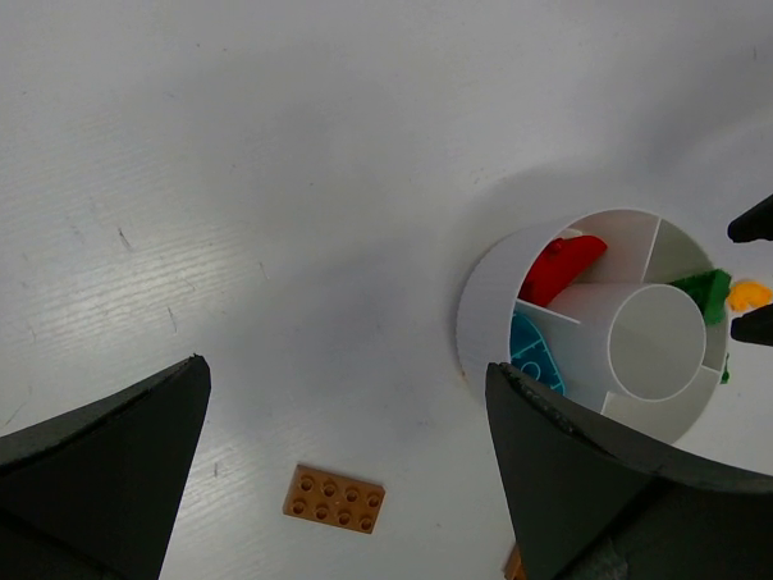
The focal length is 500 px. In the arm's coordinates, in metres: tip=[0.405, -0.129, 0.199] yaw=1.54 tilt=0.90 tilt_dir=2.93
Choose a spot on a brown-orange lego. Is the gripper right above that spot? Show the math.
Brown-orange lego: pixel (332, 498)
Spot straight below the gripper: (295, 336)
Error right in the image ≈ 0.024 m
Error up in the image ≈ -0.109 m
Image right, in the arm's axes = (cos(yaw), sin(yaw)) = (cos(1.54), sin(1.54)) = (0.031, 1.000)
Image up, in the arm's axes = (-sin(yaw), cos(yaw)) = (-1.000, 0.031)
Move = error right · image right + error up · image up = 0.024 · (0.031, 1.000) + (-0.109) · (-1.000, 0.031) = (0.110, 0.021) m
New position = tip + move = (0.405, -0.129) + (0.110, 0.021) = (0.515, -0.108) m
Distance to move = √(0.110² + 0.021²) = 0.112 m
Lined up (within 0.02 m)? 0.112 ≥ 0.02, so no
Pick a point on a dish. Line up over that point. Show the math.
Dish: pixel (484, 307)
Spot straight below the gripper: (295, 336)
Error right in the image ≈ 0.106 m
Error up in the image ≈ 0.019 m
Image right, in the arm's axes = (cos(yaw), sin(yaw)) = (cos(1.54), sin(1.54)) = (0.031, 1.000)
Image up, in the arm's axes = (-sin(yaw), cos(yaw)) = (-1.000, 0.031)
Move = error right · image right + error up · image up = 0.106 · (0.031, 1.000) + 0.019 · (-1.000, 0.031) = (-0.016, 0.107) m
New position = tip + move = (0.405, -0.129) + (-0.016, 0.107) = (0.389, -0.022) m
Distance to move = √((-0.016)² + 0.107²) = 0.108 m
Lined up before the move (within 0.02 m)? 0.108 ≥ 0.02, so no
